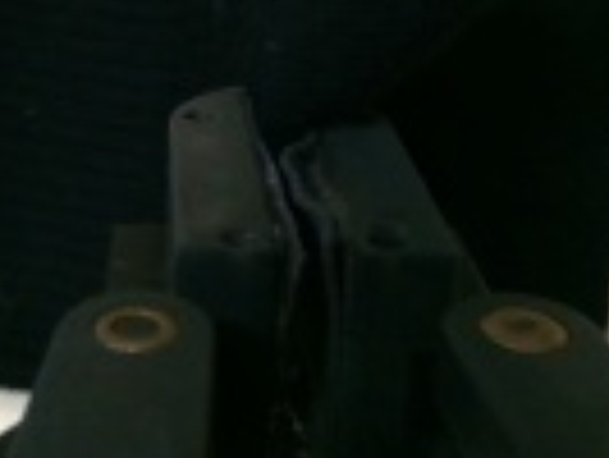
Let me know the depth of the black sock at pixel (x=130, y=112). Answer in cm. No need to be exact.
Answer:
approx. 16 centimetres
please estimate depth for the point at (x=451, y=93)
Answer in cm. No need to be exact.
Answer:
approx. 14 centimetres
If I drew a straight line from the point at (x=171, y=455) to the point at (x=451, y=93), how long would it be (cm)? No need to be exact.
Answer:
approx. 9 centimetres
Distance of the point at (x=464, y=391) from the lens (cm)? No need to be exact.
Answer:
approx. 7 centimetres
